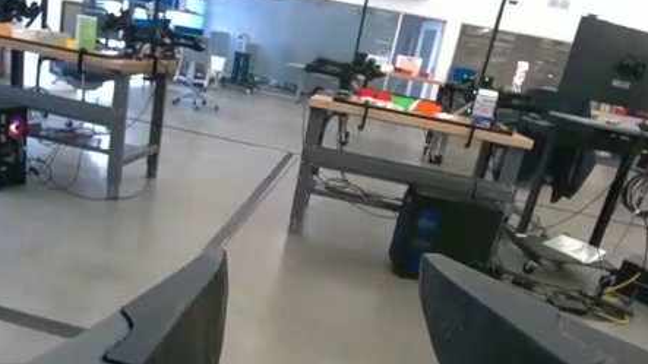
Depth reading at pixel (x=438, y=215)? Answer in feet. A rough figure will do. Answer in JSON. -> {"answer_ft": 8}
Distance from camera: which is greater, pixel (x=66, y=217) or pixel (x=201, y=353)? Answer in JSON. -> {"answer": "pixel (x=66, y=217)"}
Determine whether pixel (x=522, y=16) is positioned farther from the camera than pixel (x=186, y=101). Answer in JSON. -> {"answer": false}
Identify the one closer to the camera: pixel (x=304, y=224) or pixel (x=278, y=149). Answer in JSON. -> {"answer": "pixel (x=304, y=224)"}
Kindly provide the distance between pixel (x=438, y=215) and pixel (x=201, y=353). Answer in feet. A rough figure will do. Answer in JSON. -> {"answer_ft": 8}
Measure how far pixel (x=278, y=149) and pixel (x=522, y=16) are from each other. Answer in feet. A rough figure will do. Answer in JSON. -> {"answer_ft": 8}
